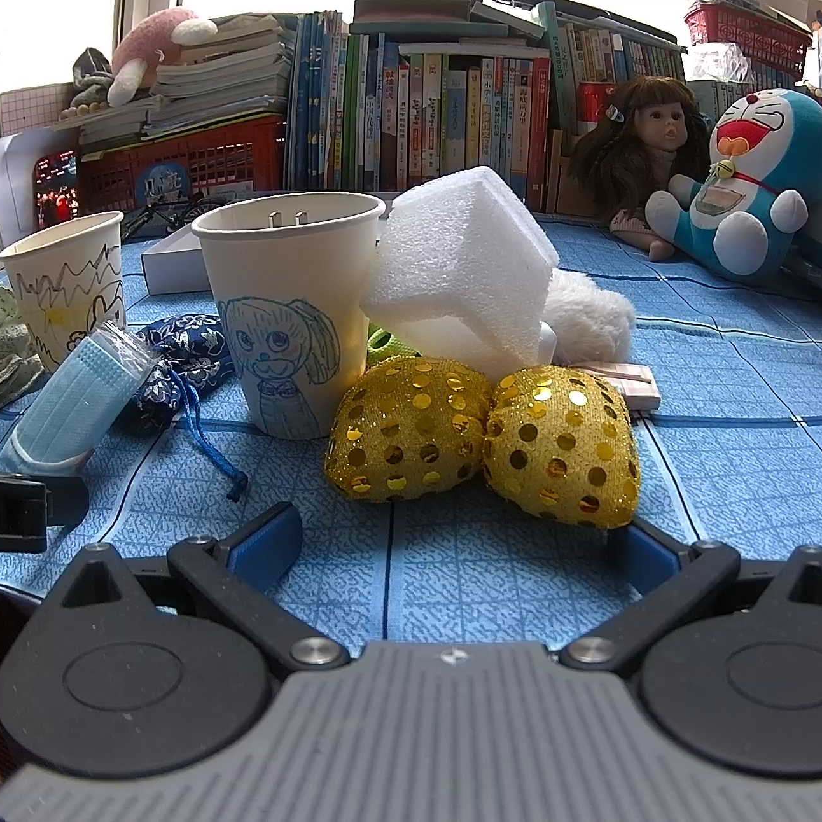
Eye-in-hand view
Would the white foam block make it through a 0.04m-wide passage? (Y/N) N
distance camera the doll seen at (x=650, y=137)
Round it. Tell me briefly. The range from the camera to the doll seen at (x=650, y=137) is 0.48m.
